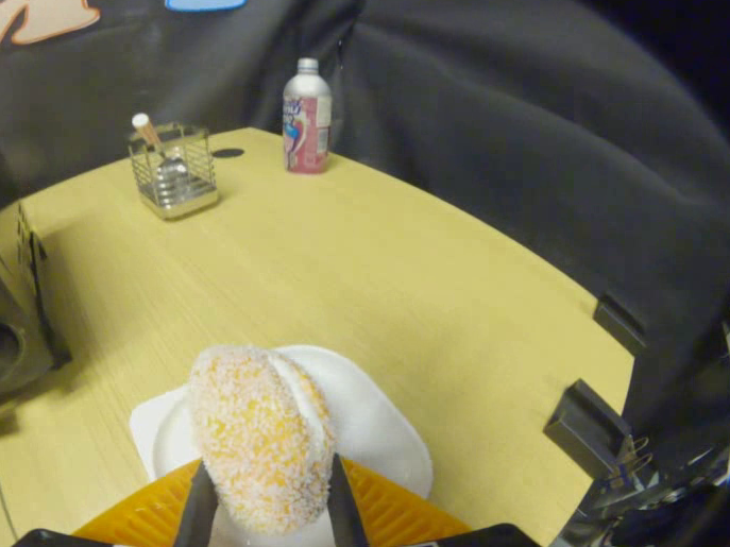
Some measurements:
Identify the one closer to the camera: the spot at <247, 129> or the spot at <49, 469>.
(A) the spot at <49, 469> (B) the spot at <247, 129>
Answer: (A) the spot at <49, 469>
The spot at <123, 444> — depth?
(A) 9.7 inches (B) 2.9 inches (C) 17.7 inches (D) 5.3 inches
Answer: (D) 5.3 inches
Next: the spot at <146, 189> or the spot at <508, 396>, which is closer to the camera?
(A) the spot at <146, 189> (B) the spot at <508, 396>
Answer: (B) the spot at <508, 396>
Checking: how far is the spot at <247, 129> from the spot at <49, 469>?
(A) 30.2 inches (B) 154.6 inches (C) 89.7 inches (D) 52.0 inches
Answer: (A) 30.2 inches
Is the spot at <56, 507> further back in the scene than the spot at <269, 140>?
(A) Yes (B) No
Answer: (B) No
